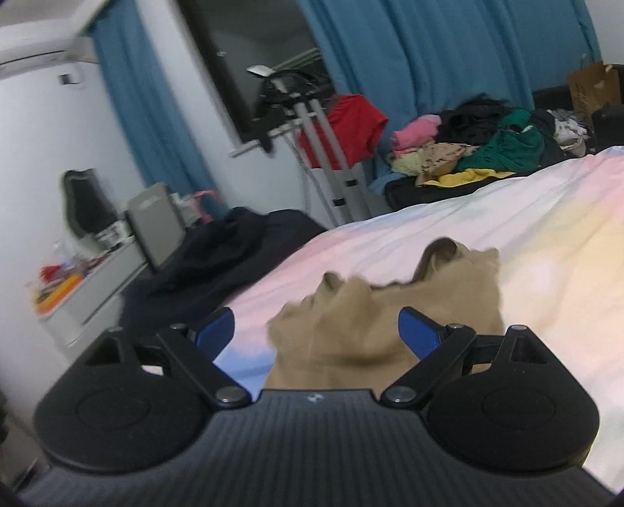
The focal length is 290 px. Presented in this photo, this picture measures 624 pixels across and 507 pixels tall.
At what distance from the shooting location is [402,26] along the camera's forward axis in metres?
1.033

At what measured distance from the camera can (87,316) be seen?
879 millimetres

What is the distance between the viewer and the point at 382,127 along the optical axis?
103.9 cm

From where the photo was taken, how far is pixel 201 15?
4.423ft

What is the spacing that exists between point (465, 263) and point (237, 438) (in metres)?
0.284

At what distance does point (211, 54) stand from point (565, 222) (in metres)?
1.972

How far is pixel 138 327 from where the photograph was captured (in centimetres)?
46.7

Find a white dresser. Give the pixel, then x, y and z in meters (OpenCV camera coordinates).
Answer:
(85, 289), at (-0.955, 0.191, 0.898)

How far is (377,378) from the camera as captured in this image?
0.224 metres

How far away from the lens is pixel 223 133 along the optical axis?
165.5 centimetres

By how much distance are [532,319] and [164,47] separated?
7.159 feet

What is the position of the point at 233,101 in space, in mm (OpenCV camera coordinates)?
(-537, -897, 1631)

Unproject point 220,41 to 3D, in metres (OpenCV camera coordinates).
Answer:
(-0.621, -1.284, 1.443)

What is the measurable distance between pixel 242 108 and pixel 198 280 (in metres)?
1.490

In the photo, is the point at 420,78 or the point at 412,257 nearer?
the point at 412,257

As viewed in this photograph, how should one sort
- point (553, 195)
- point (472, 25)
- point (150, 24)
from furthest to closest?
point (150, 24) > point (472, 25) > point (553, 195)

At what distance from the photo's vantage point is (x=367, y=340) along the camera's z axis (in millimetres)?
223

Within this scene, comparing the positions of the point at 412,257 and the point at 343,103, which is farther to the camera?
the point at 343,103

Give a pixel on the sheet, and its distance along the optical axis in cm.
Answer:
[526,242], 29.9 cm
